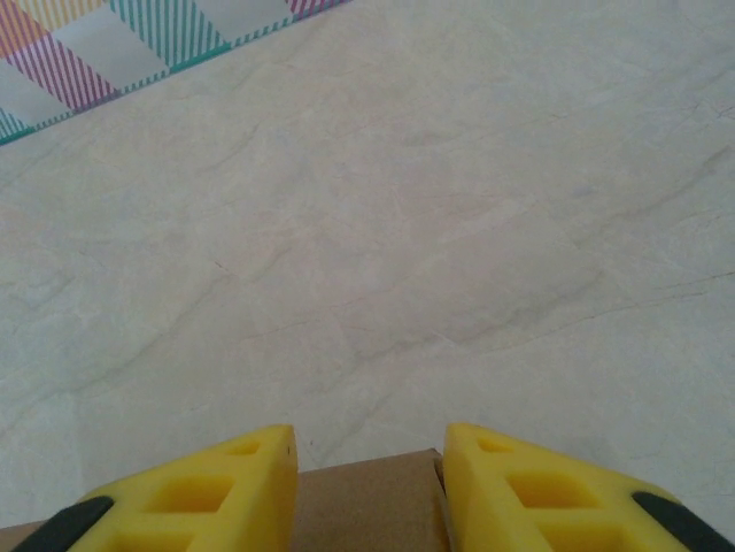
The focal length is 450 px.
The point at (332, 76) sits 40.0 cm from the camera.
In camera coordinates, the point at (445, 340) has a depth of 27.3 cm.
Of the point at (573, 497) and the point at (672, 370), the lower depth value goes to the point at (573, 497).
